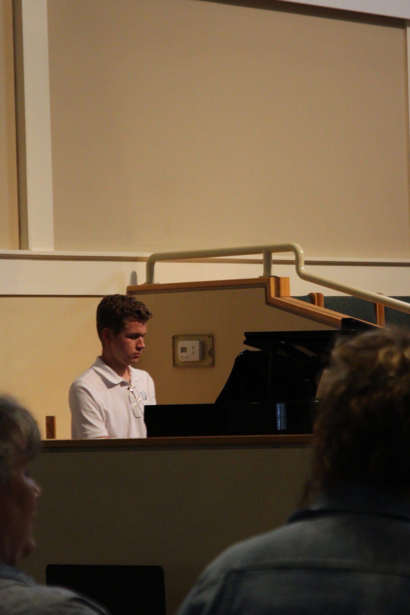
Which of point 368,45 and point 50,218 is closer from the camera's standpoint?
point 50,218

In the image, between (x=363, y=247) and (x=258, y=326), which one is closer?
(x=258, y=326)

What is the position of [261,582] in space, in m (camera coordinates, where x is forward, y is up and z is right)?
(1.97, -0.28, 0.06)

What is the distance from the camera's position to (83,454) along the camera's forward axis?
4.88 meters

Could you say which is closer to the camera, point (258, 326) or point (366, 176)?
point (258, 326)

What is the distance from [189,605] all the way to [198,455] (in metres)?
2.70

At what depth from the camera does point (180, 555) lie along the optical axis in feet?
15.4

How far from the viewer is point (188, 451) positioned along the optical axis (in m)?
4.76

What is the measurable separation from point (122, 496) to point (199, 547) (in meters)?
0.27

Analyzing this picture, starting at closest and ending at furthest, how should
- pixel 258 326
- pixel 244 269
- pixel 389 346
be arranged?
pixel 389 346 → pixel 258 326 → pixel 244 269

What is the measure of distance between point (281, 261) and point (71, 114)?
179 cm

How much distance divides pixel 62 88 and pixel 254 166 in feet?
5.62

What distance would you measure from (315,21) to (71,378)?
11.2ft

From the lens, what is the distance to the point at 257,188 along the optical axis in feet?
40.0

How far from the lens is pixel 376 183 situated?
13031 millimetres

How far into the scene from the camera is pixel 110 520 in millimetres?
4801

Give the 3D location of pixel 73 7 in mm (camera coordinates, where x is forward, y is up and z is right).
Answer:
(11069, 1756, -771)

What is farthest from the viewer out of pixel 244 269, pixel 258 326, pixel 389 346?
pixel 244 269

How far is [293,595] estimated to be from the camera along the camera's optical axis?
1.93 m

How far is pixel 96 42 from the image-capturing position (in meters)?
11.2

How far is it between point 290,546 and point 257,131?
10.4 m

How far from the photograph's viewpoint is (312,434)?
4.65 meters

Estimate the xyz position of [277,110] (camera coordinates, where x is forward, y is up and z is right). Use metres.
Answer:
(12.39, 1.29, 0.47)
